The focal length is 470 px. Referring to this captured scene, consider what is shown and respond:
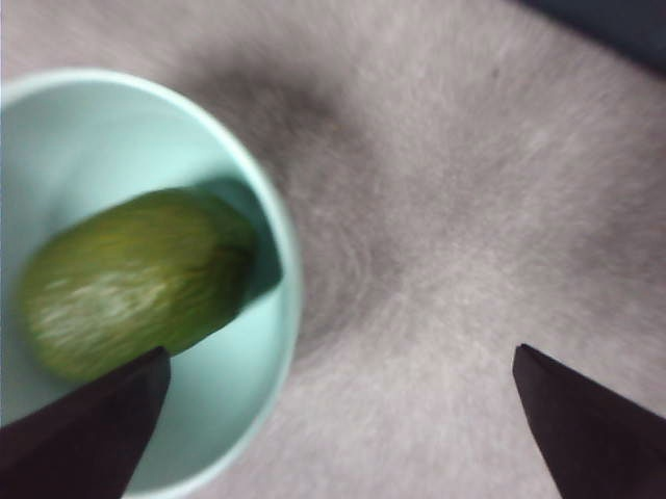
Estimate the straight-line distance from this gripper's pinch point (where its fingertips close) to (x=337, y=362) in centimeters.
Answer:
5.5

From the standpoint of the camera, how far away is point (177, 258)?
5.18 inches

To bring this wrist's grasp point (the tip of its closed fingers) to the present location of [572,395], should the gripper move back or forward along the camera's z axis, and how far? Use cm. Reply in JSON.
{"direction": "back", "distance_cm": 2.9}

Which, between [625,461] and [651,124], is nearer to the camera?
[625,461]

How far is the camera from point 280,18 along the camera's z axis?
6.63 inches

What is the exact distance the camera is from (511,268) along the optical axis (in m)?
0.162

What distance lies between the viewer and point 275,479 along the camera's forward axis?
0.609 ft

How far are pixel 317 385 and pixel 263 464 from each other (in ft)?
0.132

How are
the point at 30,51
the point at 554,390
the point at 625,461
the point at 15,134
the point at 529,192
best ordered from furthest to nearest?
the point at 30,51
the point at 529,192
the point at 15,134
the point at 554,390
the point at 625,461

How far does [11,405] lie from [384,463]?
127mm

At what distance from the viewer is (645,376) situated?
157mm

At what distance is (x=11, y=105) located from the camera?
124 millimetres

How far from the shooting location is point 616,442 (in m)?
0.083

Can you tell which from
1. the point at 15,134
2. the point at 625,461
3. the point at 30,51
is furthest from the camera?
the point at 30,51

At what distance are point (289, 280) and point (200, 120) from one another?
4.7 cm

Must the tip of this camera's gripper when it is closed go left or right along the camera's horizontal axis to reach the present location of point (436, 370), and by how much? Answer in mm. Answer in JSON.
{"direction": "right", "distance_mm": 33}

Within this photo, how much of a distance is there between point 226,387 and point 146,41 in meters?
0.132

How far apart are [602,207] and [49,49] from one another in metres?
0.213

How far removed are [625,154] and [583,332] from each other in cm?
6.0

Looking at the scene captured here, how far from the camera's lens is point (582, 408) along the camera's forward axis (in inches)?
3.61

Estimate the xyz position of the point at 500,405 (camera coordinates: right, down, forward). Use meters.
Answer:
(0.056, 0.056, 0.167)

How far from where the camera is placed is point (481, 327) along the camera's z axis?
16.5 centimetres

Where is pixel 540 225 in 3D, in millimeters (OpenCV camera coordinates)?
(67, -8, 158)

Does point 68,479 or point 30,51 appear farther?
point 30,51

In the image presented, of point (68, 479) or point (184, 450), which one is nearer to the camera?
point (68, 479)

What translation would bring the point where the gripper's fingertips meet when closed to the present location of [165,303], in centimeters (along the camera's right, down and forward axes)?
(-4.9, -1.4, 0.7)

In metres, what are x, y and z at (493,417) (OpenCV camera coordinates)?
(0.054, 0.060, 0.168)
